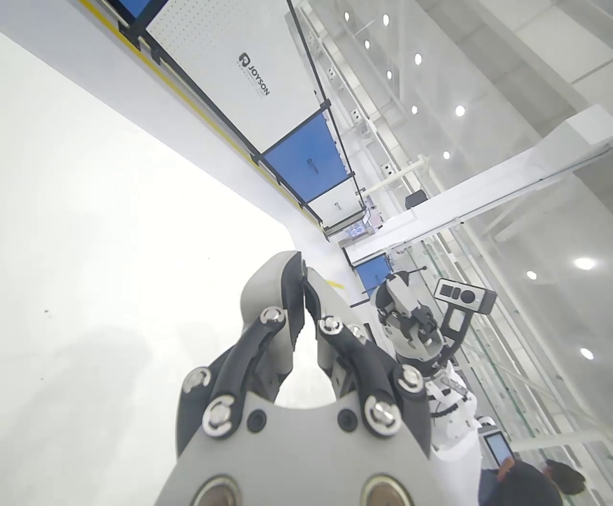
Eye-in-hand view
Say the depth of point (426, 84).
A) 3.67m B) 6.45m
A
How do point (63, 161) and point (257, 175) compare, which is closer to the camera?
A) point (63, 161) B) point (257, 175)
A
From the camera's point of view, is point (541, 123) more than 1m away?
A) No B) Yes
B
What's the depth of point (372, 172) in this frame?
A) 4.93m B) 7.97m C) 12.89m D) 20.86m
A
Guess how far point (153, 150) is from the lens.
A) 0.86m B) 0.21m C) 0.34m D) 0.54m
C
